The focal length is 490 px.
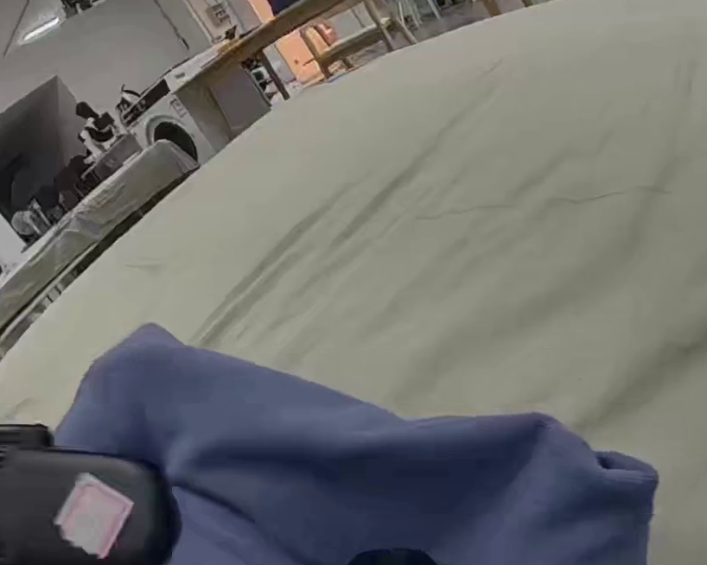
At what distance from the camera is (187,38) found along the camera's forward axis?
7.139 m

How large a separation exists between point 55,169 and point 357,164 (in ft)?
24.599

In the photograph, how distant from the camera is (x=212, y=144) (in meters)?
2.650

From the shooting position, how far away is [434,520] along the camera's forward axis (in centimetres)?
10.1

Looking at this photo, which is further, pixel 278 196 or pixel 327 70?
pixel 327 70

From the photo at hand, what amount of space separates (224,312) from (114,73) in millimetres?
7862

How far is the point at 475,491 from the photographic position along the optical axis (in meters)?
0.099

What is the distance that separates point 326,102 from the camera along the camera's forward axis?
3.048 ft

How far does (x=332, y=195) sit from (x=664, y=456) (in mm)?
343

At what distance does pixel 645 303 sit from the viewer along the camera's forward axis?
0.149 meters

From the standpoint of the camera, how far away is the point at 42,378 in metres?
0.498

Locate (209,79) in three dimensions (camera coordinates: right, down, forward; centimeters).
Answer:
(-75.6, -106.9, 238.9)

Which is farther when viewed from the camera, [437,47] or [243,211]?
[437,47]

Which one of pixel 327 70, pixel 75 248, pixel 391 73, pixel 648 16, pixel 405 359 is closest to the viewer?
pixel 405 359

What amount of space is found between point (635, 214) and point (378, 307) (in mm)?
126

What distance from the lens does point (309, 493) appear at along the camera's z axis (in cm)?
11.5

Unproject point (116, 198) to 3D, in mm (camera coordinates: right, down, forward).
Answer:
(-951, -357, 1827)

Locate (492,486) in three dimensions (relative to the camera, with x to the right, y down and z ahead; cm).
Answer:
(3.0, 4.5, 9.8)

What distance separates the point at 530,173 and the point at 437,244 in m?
0.073

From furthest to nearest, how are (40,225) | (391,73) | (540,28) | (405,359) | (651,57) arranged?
(40,225) → (391,73) → (540,28) → (651,57) → (405,359)

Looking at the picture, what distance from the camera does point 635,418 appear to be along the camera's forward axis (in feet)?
0.384

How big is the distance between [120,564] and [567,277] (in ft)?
0.614

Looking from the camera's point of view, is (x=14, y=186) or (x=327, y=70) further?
(x=14, y=186)
